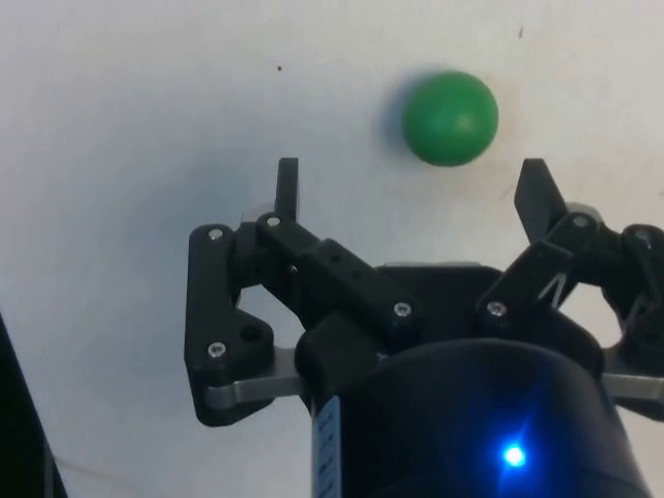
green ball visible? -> yes
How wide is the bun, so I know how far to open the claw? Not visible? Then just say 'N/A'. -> N/A
